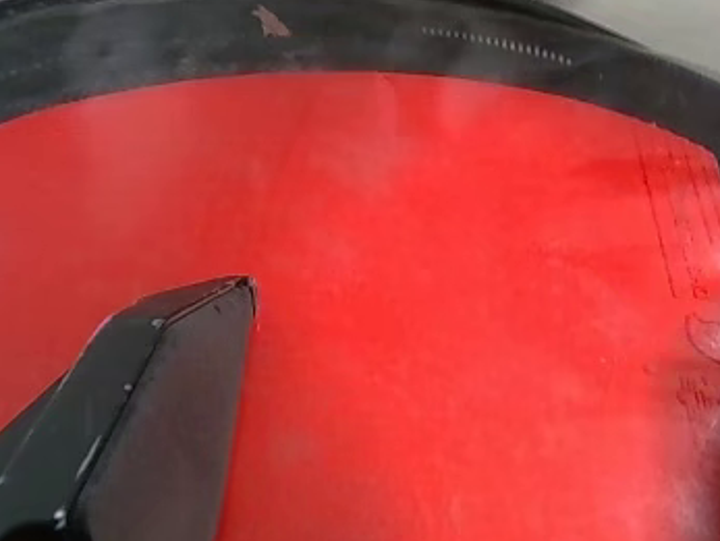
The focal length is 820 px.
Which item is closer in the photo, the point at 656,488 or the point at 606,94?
the point at 656,488

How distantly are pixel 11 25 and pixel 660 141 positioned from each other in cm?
11.2

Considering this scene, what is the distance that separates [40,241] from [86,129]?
0.076ft

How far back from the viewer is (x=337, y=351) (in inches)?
4.28

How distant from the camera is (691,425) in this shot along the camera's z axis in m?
0.099

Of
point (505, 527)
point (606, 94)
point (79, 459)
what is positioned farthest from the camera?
point (606, 94)

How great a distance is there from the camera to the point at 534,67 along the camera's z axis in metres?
0.136

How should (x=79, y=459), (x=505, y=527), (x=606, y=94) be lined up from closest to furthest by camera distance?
(x=79, y=459)
(x=505, y=527)
(x=606, y=94)

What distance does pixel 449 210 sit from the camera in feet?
0.400

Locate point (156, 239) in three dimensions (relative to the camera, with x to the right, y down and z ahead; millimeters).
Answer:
(-29, -5, 122)

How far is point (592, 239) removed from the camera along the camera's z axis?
117 mm

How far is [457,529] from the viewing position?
9.4cm

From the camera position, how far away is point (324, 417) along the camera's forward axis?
0.103 meters

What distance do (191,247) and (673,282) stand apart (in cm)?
6.9

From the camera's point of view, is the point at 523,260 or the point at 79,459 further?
the point at 523,260

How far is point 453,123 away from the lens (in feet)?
0.434

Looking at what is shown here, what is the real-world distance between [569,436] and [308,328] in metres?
0.037

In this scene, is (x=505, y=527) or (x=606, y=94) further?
(x=606, y=94)

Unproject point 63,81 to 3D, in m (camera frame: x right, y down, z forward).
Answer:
(-0.050, -0.032, 0.143)

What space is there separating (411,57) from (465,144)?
0.070ft

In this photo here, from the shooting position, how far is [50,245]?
0.122m

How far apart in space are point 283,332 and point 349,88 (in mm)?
49

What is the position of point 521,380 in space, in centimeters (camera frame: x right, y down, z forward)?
(2.1, 1.4, 10.5)
